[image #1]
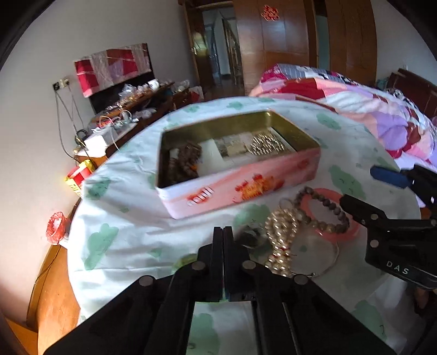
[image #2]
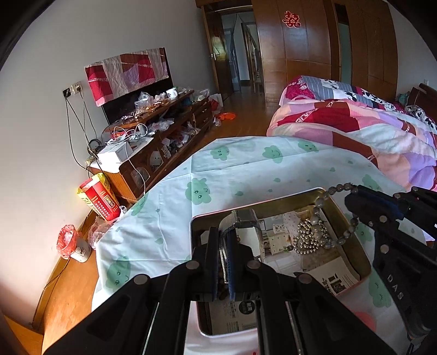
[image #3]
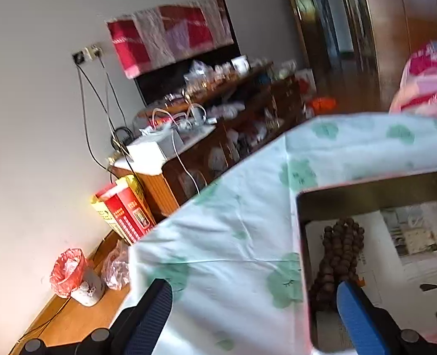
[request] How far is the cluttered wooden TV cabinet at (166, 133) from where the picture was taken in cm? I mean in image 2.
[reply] Roughly 127.2 centimetres from the viewpoint.
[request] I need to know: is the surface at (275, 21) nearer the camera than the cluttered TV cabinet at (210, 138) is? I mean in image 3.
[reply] No
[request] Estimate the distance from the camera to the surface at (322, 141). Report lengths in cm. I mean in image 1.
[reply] Somewhere near 25.6 centimetres.
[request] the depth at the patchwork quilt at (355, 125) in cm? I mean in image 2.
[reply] 50.7 centimetres or so.
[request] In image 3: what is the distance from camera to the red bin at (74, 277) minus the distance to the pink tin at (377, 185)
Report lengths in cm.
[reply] Around 75.9 centimetres deeper.
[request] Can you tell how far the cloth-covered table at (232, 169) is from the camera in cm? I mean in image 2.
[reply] It's 34.1 centimetres away.
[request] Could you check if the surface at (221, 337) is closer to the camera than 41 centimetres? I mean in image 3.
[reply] Yes
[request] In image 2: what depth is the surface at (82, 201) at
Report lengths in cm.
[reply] About 101.0 centimetres.
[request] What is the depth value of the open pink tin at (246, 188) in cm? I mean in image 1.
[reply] Roughly 17.8 centimetres from the viewpoint.
